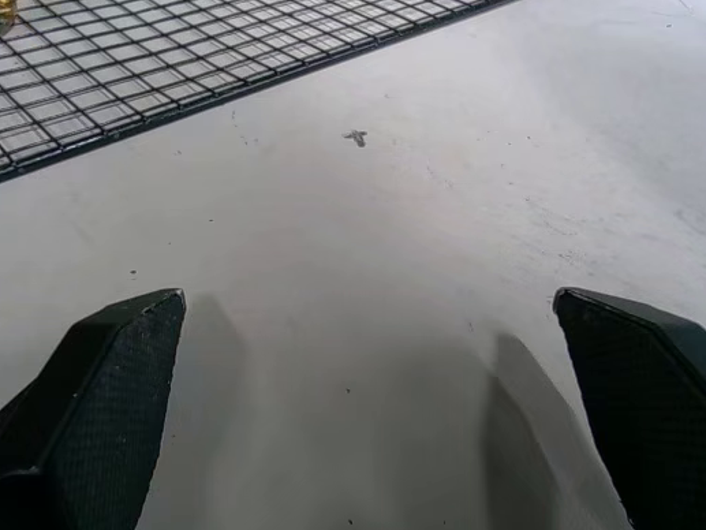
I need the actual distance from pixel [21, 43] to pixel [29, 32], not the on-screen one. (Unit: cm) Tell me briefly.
The distance is about 0.9 centimeters.
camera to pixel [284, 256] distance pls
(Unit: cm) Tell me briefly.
About 12.5 centimeters.
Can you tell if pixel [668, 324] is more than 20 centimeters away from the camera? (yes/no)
no
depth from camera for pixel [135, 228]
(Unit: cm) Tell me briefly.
12.5 centimeters.
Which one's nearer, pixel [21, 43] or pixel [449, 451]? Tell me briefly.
Pixel [449, 451] is nearer.
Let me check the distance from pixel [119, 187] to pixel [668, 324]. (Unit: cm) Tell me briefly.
About 12.1 centimeters apart.
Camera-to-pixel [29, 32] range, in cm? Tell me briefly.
About 18.9 centimeters from the camera.
